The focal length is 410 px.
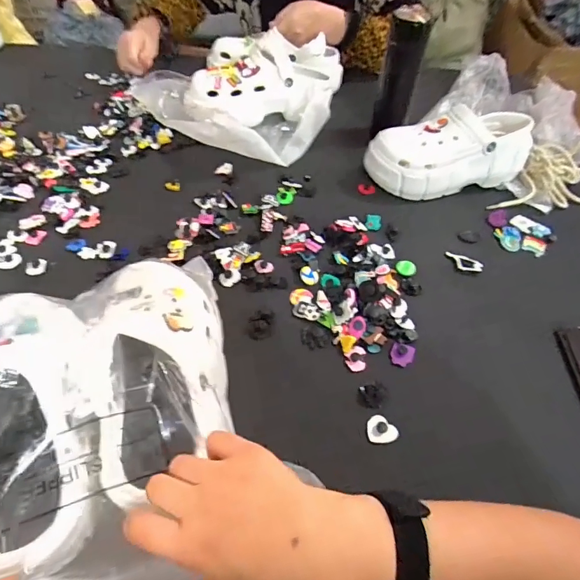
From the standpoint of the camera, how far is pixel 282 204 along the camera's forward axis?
2.066ft

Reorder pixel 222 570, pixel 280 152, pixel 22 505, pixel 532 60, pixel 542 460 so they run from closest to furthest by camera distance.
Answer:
pixel 222 570, pixel 22 505, pixel 542 460, pixel 280 152, pixel 532 60

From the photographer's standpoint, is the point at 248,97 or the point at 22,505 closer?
the point at 22,505

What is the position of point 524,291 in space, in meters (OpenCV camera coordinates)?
(0.306, 0.002, 0.532)

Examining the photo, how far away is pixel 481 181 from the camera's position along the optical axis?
633mm

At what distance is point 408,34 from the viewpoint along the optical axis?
62.1 centimetres

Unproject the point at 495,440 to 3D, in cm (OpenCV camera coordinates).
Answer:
(22.8, 16.7, 45.3)

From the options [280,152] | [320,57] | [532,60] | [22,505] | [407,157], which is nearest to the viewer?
[22,505]

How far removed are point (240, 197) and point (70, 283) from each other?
0.275m

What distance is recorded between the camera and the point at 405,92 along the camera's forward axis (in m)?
0.673

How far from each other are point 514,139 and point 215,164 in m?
0.464

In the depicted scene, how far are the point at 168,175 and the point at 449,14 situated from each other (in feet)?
7.044

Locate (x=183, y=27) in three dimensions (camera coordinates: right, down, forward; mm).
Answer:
(-253, -625, 971)

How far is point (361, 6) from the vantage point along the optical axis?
35.44 inches

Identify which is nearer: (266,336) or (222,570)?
(222,570)

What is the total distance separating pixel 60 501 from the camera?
1.004ft

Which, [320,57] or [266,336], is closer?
[266,336]

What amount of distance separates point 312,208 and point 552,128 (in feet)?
1.498

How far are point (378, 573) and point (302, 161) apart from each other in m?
0.592

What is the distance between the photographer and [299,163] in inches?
26.91

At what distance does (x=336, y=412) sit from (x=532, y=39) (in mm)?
2480

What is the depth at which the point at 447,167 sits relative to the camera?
593 mm

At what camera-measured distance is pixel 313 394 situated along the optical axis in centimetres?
43.2
